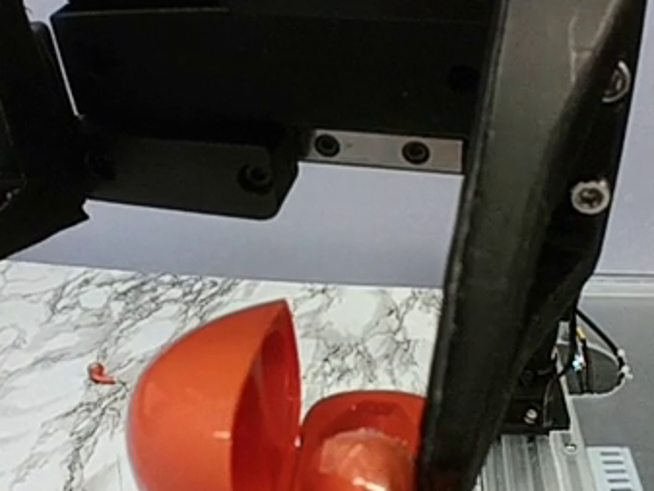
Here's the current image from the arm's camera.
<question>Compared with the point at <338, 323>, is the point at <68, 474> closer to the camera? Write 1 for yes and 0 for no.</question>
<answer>1</answer>
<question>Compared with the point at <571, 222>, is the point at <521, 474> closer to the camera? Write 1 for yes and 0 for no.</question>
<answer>0</answer>
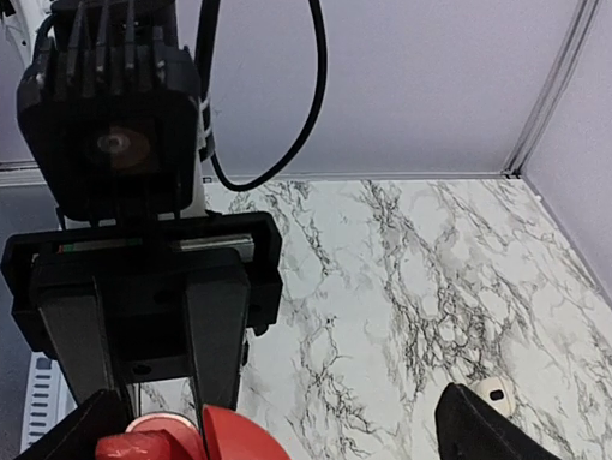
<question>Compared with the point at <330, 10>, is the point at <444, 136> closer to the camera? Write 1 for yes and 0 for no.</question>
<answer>0</answer>
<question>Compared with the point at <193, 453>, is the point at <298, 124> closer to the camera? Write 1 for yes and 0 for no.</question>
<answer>0</answer>
